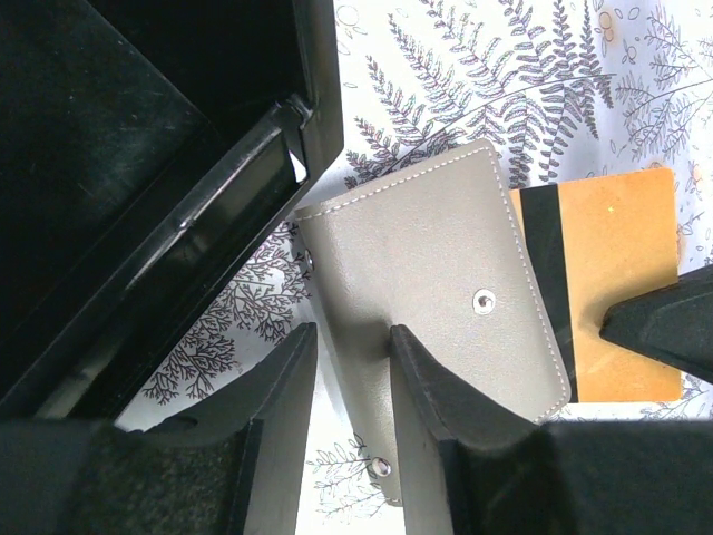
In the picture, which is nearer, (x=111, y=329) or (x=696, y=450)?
(x=696, y=450)

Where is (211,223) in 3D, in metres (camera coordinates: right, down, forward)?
(-0.029, -0.009, 0.095)

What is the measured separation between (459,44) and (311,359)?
5.09 inches

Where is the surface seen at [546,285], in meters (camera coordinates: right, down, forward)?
(0.068, 0.007, 0.171)

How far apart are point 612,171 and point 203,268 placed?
0.675 ft

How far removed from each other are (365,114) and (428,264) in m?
0.054

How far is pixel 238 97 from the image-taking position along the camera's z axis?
11.1 cm

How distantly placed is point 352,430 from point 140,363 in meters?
0.084

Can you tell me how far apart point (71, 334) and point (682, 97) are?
0.997ft

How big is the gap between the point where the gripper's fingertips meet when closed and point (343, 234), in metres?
0.031

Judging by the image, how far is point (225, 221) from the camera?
0.099 metres

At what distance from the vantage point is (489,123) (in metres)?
0.187

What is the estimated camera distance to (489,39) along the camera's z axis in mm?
186

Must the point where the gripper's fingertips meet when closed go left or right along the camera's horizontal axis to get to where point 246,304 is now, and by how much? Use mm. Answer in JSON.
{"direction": "left", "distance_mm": 31}

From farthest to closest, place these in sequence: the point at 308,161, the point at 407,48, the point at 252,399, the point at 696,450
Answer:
the point at 407,48, the point at 308,161, the point at 252,399, the point at 696,450

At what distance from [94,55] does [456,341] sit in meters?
0.130

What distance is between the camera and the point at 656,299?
0.519ft

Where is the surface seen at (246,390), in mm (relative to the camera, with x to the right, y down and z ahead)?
(-21, 23, 90)

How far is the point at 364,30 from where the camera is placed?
158 mm

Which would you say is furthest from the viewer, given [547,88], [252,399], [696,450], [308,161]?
[547,88]

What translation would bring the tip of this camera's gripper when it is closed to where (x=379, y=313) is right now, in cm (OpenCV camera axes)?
(0.8, -0.6, -0.2)

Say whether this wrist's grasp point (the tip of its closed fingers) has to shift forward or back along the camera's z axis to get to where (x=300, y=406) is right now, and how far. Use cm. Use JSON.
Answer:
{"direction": "back", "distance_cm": 4.3}

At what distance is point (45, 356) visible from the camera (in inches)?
3.16

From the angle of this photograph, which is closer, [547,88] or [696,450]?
[696,450]

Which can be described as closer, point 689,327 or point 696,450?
point 696,450

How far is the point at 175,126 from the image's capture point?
5.03 inches

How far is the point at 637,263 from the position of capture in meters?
0.161
